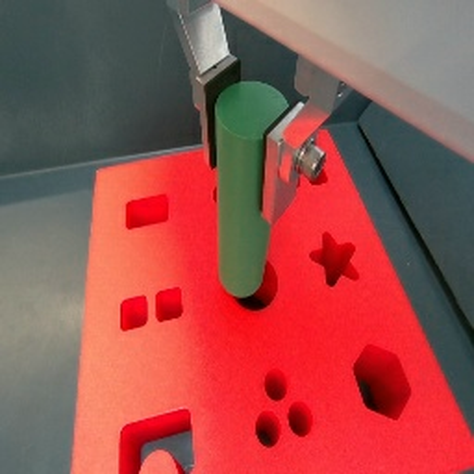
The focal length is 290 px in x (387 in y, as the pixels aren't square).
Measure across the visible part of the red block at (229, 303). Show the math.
True size: about 23.2 cm
Edges: (86, 303), (410, 303)
Size in pixels = 410 - 86 = 324 px
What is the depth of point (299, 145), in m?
0.11
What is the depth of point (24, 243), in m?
0.29
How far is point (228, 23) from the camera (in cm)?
29.8
